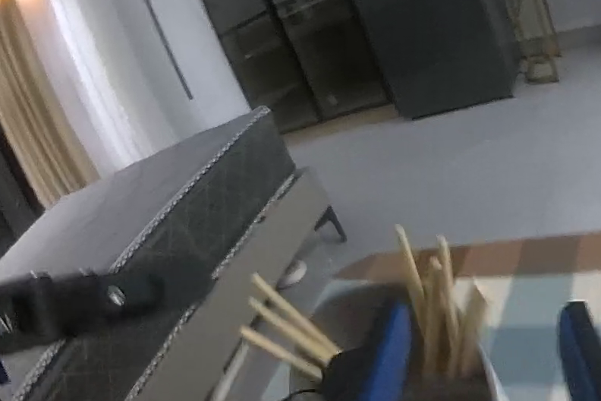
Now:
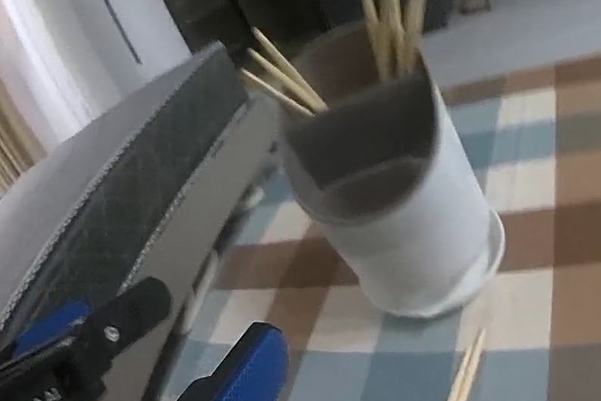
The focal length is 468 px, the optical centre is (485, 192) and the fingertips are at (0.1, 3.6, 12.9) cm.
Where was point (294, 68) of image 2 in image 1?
[310, 324]
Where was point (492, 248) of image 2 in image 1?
out of view
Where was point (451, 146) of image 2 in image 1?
out of view
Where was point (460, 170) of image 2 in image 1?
out of view
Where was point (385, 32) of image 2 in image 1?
[433, 311]
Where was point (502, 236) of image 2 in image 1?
out of view
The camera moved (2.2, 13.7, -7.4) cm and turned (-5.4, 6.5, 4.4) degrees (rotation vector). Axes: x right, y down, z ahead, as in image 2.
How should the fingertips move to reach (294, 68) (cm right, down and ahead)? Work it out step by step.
In image 1: (310, 324)
Lens distortion: too large to triangulate
Estimated depth ≈ 29.5 cm
Right of the camera ≈ -13.2 cm
Down from the camera ≈ -8.5 cm
Offset = (right, down, depth) − fingertips = (-13.2, -8.5, 29.5) − (0.1, 3.6, 12.9) = (-13.3, -12.1, 16.6) cm
Would closing now pinch that exact spot? no
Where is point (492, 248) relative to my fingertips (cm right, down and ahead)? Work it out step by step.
In image 1: out of view, so can't triangulate
Estimated depth ≈ 33.2 cm
Right of the camera = (x − centre x) × depth / focal length = (492 − 485) × 33.2 / 468 = 0.5 cm
Down from the camera = (y − centre y) × depth / focal length = (248 − 192) × 33.2 / 468 = 4.0 cm
Offset = (right, down, depth) − fingertips = (0.5, 4.0, 33.2) − (0.1, 3.6, 12.9) = (0.4, 0.4, 20.3) cm
Would closing now pinch that exact spot? no
